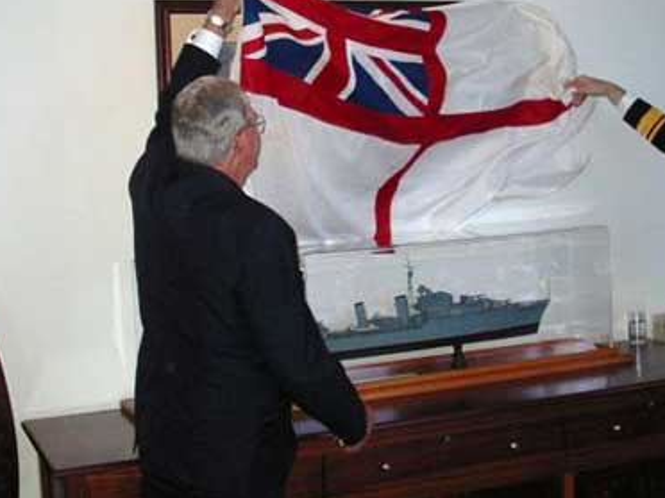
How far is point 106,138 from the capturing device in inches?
133

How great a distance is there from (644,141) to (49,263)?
6.39 ft

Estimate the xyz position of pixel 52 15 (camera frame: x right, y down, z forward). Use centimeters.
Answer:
(-72, -61, 330)

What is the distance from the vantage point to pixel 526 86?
139 inches

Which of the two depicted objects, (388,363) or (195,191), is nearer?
(195,191)

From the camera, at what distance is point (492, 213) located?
12.5 ft

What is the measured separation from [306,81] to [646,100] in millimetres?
1367

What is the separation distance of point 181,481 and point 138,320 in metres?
0.94

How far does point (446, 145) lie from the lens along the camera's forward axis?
3.45 metres

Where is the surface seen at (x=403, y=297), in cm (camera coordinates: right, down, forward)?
(19, 13, 344)

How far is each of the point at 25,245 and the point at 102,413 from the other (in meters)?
0.49

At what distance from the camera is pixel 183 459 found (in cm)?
253

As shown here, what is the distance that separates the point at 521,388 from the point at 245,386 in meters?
1.17

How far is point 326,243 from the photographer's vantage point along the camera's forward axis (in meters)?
3.33

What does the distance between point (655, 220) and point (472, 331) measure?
955 mm

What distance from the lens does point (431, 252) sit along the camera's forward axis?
3469 millimetres

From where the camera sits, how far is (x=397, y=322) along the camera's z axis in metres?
3.44

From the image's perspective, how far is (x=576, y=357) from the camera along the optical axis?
3637mm

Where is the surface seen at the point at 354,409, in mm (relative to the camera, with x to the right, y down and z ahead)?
(46, 327, 2598)

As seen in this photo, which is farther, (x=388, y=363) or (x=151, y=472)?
(x=388, y=363)

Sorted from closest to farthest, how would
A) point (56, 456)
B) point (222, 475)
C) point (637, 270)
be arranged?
1. point (222, 475)
2. point (56, 456)
3. point (637, 270)

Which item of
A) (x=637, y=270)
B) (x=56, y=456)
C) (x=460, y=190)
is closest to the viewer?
(x=56, y=456)
